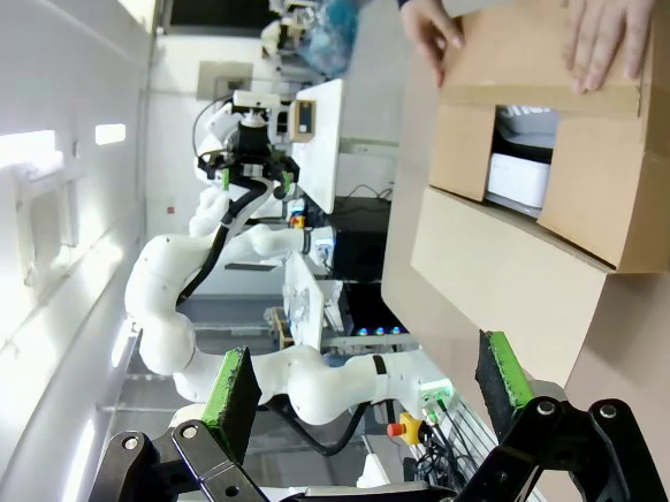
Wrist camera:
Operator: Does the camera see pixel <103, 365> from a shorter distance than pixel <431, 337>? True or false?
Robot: false
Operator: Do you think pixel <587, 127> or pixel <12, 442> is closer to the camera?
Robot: pixel <587, 127>
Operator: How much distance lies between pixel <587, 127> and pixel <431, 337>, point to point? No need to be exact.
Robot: ~56 cm
